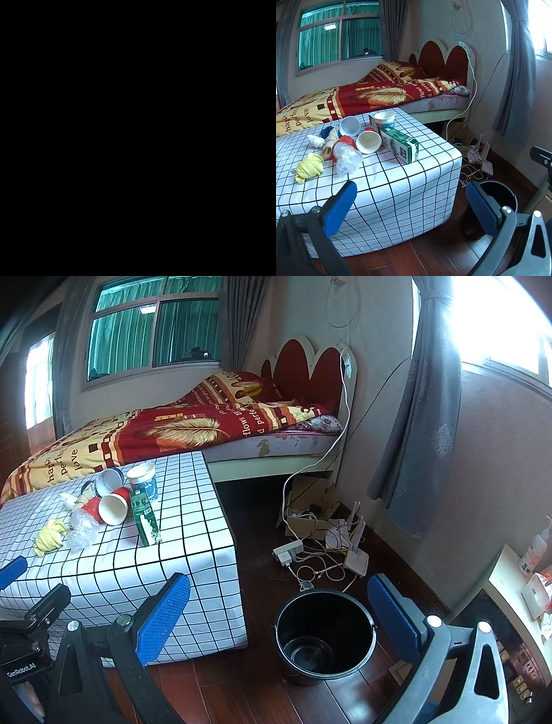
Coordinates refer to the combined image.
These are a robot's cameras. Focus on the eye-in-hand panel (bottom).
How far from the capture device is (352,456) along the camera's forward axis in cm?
106.7

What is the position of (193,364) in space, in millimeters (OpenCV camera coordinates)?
(-880, -1562, 1674)

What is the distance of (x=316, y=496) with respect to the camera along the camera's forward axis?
1195 millimetres

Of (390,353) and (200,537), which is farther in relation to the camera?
(390,353)

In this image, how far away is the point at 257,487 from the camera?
1406mm

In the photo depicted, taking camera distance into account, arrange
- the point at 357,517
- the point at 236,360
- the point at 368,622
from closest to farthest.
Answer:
the point at 368,622 < the point at 357,517 < the point at 236,360

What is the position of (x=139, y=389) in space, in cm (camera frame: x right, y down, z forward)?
(-139.3, -125.9, 153.4)

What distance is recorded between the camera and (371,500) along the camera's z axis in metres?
0.998

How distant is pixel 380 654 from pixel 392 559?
0.472 metres

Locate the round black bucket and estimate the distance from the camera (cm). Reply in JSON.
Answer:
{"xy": [325, 635], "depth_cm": 58.7}

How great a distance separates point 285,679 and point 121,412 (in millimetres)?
2468

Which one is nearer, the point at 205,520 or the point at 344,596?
the point at 205,520

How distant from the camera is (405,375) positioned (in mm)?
629

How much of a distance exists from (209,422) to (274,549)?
23.78 inches

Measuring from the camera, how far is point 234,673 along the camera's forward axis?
0.497 m

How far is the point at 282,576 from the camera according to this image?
2.758ft

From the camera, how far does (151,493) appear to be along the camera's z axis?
41.0cm

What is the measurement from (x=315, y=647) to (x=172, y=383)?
7.809 ft
